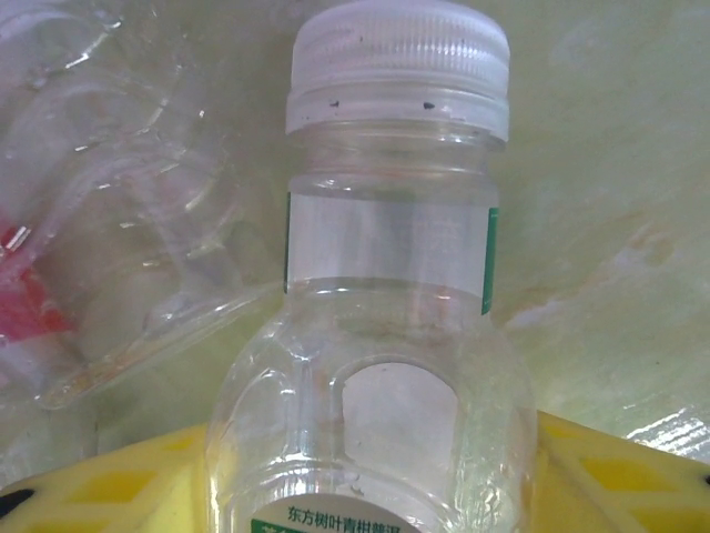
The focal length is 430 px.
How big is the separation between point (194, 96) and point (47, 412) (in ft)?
0.40

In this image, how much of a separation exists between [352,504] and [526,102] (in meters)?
0.09

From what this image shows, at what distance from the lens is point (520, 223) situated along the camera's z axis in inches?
4.19

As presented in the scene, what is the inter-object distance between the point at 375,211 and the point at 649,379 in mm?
82

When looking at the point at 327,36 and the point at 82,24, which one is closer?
the point at 327,36

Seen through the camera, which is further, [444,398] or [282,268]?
[282,268]

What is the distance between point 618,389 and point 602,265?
0.03 meters

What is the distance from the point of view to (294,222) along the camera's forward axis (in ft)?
0.28

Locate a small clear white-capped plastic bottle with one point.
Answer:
(377, 366)

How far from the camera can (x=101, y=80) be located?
0.13 m

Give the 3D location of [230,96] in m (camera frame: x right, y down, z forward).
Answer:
(-0.036, -0.048, 0.119)

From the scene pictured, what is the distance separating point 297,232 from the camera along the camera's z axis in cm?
8.3

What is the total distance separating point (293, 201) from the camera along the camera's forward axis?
85 millimetres

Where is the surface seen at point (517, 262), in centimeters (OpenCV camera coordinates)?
(4.0, -0.1, 10.8)

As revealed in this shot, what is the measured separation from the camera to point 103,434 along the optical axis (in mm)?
147

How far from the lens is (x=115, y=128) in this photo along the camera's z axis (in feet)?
0.42

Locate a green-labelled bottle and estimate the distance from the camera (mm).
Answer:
(388, 255), 77 mm

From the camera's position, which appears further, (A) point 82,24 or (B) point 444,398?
(A) point 82,24

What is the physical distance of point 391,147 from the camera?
3.07 inches
